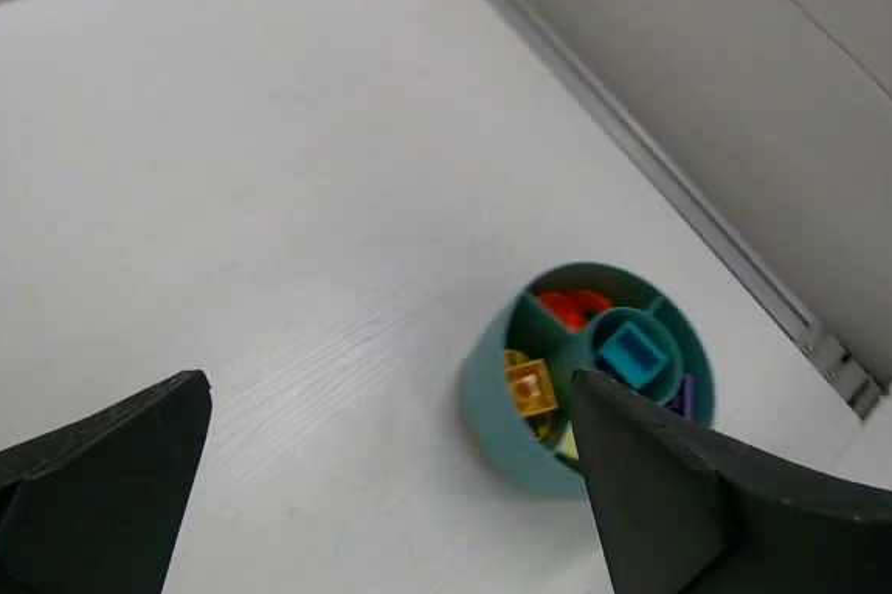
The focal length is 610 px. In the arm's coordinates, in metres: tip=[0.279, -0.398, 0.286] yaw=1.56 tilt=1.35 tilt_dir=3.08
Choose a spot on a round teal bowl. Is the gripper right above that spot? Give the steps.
Round teal bowl: pixel (523, 324)
Going straight down, the gripper lands at: (301, 524)
Error right in the picture: about 0.133 m
Error up in the picture: about 0.122 m
Picture right, in the arm's axes = (cos(yaw), sin(yaw)) = (cos(1.56), sin(1.56)) = (0.011, 1.000)
Picture up, in the arm's axes = (-sin(yaw), cos(yaw)) = (-1.000, 0.011)
Move = error right * picture right + error up * picture up = 0.133 * (0.011, 1.000) + 0.122 * (-1.000, 0.011) = (-0.121, 0.134) m
Goal = tip + move = (0.279, -0.398) + (-0.121, 0.134) = (0.158, -0.264) m
Distance to move = sqrt((-0.121)^2 + 0.134^2) = 0.181 m
Lined up (within 0.02 m)? 0.181 >= 0.02, so no
